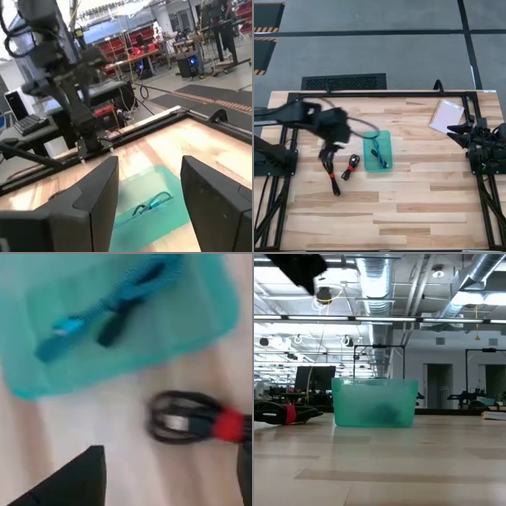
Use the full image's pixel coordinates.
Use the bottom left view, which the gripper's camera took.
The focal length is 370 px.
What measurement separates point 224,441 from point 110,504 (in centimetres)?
11.6

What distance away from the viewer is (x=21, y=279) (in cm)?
36.4

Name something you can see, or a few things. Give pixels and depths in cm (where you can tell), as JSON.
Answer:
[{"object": "red-tied cable", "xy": [223, 426]}, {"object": "tray", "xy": [16, 376], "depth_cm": 35.4}]

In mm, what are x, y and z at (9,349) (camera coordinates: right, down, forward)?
(-112, -29, 358)

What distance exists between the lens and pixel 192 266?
0.340 metres

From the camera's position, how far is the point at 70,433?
13.41 inches

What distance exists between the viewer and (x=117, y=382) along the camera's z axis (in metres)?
0.339

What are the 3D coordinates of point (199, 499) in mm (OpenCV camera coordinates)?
(64, 106, 317)

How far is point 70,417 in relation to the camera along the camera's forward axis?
34.2 cm

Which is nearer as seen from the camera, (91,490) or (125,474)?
(91,490)

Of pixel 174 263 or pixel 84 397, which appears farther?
pixel 84 397

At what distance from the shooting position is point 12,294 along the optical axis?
364 mm

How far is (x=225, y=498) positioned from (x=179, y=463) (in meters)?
0.050

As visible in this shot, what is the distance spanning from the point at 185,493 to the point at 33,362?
0.608 ft

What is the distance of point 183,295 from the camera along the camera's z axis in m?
0.338

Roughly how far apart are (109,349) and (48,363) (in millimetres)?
60

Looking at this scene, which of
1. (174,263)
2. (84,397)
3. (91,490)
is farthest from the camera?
(84,397)

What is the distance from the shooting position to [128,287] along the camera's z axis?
0.323 metres
